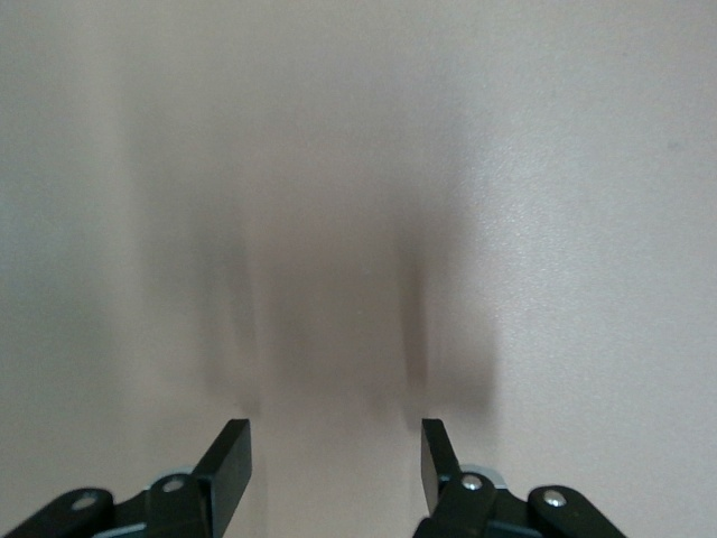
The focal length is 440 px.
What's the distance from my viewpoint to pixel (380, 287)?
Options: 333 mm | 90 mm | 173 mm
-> 173 mm
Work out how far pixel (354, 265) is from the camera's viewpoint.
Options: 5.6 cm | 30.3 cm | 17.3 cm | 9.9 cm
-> 17.3 cm
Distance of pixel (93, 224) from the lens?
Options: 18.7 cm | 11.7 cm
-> 18.7 cm
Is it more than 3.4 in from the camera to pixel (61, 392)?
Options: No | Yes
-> Yes
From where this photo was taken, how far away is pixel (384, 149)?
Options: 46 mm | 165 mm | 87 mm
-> 165 mm
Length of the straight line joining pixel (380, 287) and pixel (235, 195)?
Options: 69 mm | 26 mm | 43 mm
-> 69 mm
